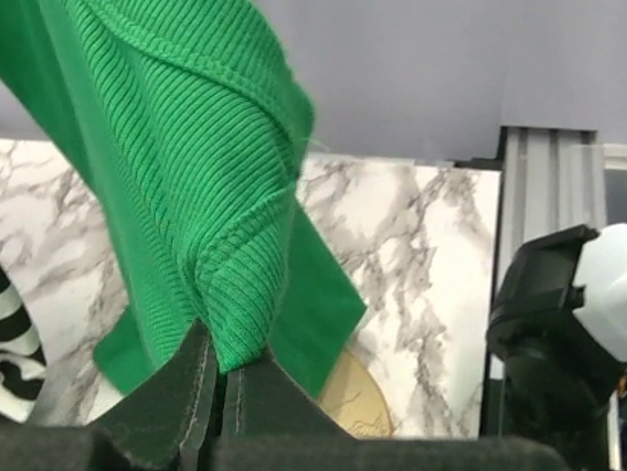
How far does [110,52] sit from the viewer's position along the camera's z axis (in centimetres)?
12.2

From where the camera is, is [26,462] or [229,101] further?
[229,101]

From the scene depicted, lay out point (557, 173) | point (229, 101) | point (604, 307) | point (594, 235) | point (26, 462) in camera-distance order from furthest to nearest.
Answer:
point (557, 173)
point (594, 235)
point (604, 307)
point (229, 101)
point (26, 462)

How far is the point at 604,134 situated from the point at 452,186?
0.540ft

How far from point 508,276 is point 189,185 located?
316 millimetres

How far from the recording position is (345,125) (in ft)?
2.33

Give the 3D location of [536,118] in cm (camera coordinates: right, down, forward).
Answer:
(22.9, -12.1, 64.3)

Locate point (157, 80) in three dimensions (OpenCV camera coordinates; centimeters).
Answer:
(-3.0, -3.0, 11.5)

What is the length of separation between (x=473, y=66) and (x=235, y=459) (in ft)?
2.08

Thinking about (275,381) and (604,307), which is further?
(604,307)

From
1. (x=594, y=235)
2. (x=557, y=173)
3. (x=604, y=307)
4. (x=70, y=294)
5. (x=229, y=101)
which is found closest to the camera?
(x=229, y=101)

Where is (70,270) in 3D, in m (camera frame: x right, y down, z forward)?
(-0.253, 0.037, 0.601)

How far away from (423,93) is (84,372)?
1.460ft

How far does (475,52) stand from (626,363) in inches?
14.31

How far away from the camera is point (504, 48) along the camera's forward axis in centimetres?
59.6

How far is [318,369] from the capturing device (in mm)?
458

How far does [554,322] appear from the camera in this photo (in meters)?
0.34

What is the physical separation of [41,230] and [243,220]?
0.61m

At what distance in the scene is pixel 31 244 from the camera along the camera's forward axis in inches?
24.87

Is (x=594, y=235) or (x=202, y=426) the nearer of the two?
(x=202, y=426)

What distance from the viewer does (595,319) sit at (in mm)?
329

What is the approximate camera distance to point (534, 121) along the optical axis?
647mm

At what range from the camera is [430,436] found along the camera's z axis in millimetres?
451
